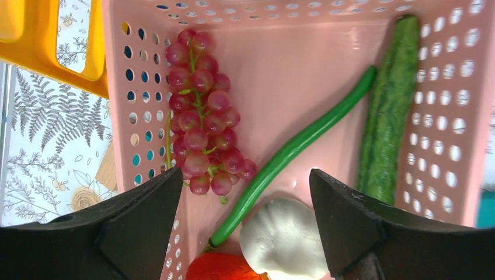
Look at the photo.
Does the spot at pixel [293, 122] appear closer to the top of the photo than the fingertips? yes
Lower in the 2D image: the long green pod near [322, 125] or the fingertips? the fingertips
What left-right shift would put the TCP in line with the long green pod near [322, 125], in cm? 6.1 centimetres right
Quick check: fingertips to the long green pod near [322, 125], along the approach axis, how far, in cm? 5.8 centimetres
